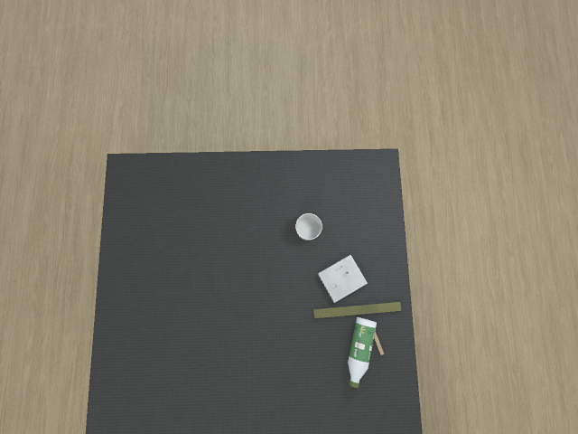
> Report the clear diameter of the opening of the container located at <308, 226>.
8 centimetres.
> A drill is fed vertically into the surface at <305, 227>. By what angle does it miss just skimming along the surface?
90 deg.
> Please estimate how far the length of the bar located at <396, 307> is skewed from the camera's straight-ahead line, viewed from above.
82 deg.
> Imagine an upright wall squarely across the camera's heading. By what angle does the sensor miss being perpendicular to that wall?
10 deg.
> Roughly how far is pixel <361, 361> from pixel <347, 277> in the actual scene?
25 centimetres.
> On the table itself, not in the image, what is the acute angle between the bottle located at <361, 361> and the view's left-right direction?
76 deg.
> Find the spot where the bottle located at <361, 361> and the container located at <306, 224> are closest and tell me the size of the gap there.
28 centimetres.
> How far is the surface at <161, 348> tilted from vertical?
90 deg.
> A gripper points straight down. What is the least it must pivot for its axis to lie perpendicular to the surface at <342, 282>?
0 deg.
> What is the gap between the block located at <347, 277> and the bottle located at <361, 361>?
7 centimetres.
